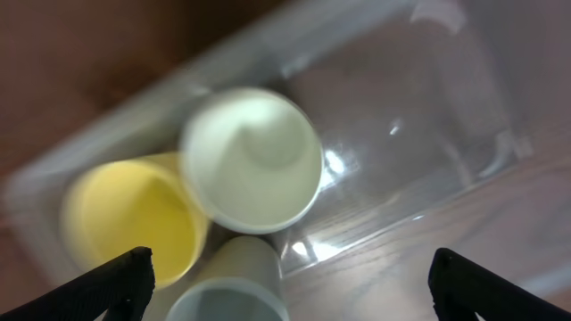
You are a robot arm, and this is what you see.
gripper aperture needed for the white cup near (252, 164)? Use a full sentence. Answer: To grasp the white cup near (252, 164), the gripper must open about 3.1 inches.
